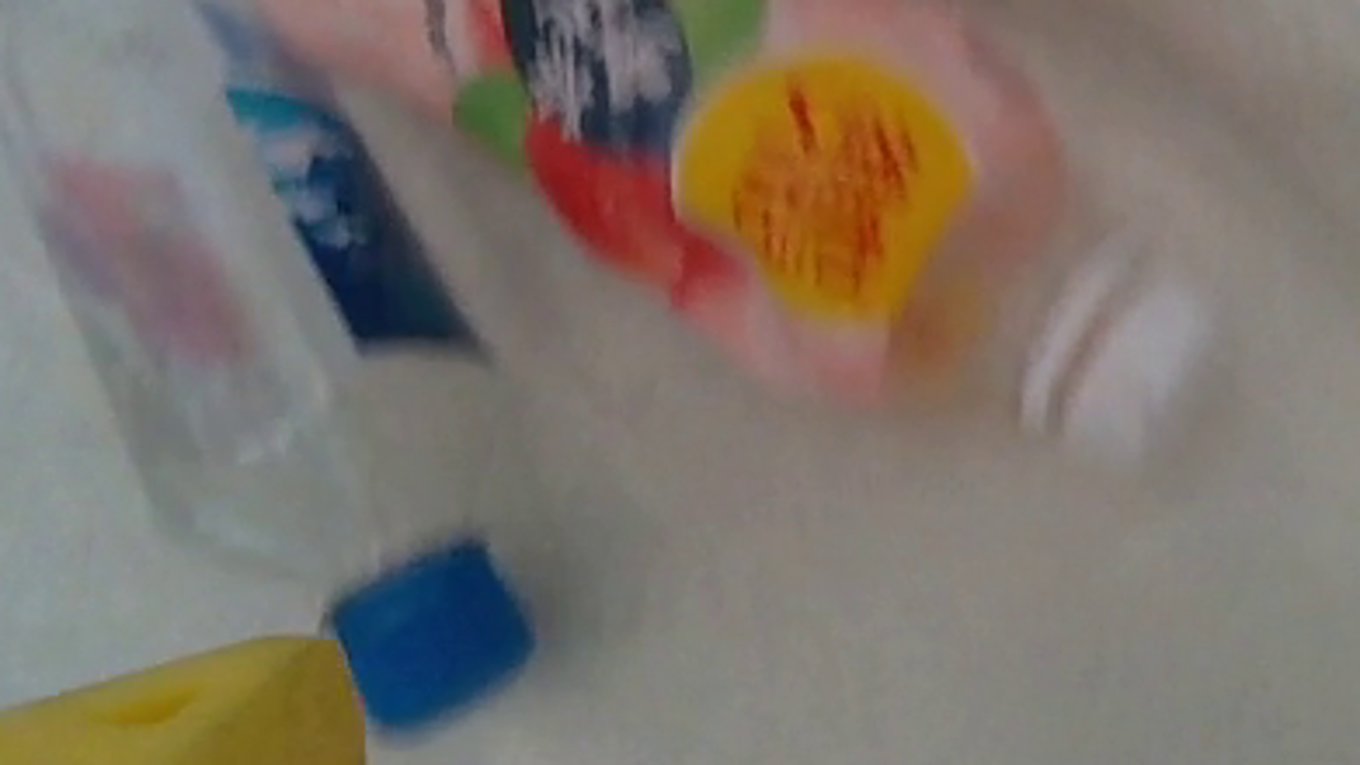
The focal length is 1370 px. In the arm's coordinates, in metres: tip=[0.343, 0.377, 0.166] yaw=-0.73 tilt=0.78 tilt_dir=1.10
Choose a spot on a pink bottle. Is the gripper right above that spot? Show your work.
Pink bottle: at (652, 109)
Where the gripper would land: (1115, 646)
Offset right in the picture ≈ -0.057 m
Offset up in the picture ≈ 0.079 m
Picture right, in the arm's axes = (cos(yaw), sin(yaw)) = (cos(-0.73), sin(-0.73)) = (0.745, -0.667)
Picture up, in the arm's axes = (-sin(yaw), cos(yaw)) = (0.667, 0.745)
Move = offset right · picture right + offset up · picture up = -0.057 · (0.745, -0.667) + 0.079 · (0.667, 0.745) = (0.010, 0.097) m
Target = tip + move = (0.343, 0.377) + (0.010, 0.097) = (0.353, 0.474) m
Distance to move = √(0.010² + 0.097²) = 0.098 m
Lined up (within 0.02 m)? 0.098 ≥ 0.02, so no
